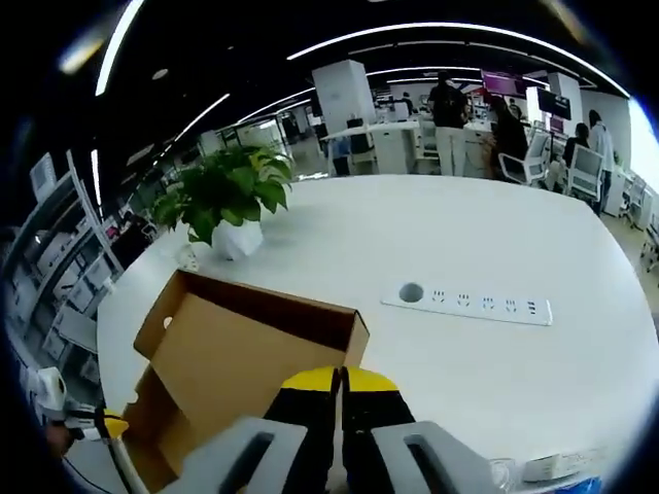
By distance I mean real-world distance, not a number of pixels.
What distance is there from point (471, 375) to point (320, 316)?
0.210m

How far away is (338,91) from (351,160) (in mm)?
2088

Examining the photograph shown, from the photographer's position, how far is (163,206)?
15.75 inches

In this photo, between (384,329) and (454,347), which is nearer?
(454,347)

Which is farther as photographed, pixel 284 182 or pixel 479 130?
pixel 479 130

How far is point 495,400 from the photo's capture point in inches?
6.72

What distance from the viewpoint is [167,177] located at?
4.423m

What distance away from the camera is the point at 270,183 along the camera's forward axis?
453mm

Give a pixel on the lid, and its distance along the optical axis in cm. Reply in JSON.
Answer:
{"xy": [232, 360], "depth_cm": 18.2}

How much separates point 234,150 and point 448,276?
20.83 inches

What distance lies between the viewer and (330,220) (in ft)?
1.966

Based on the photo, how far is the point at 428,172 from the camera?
267.6 cm

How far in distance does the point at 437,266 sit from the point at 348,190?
494 millimetres

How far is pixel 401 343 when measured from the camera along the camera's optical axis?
276 mm

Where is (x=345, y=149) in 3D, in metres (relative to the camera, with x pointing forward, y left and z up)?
(3.571, -0.126, 2.116)

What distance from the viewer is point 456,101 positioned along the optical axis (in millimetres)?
1574

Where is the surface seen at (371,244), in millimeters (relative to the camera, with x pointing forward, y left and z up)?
(467, -71, 46)

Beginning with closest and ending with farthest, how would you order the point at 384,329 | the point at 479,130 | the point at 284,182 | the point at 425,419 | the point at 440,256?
the point at 425,419 < the point at 384,329 < the point at 440,256 < the point at 284,182 < the point at 479,130
